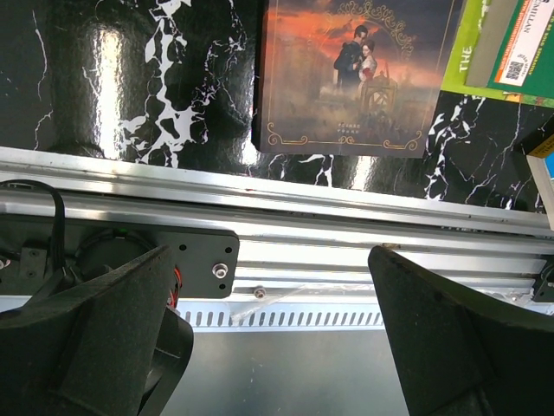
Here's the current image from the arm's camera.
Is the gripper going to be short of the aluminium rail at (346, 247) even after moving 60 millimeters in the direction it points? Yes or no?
yes
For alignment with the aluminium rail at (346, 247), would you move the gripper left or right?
right
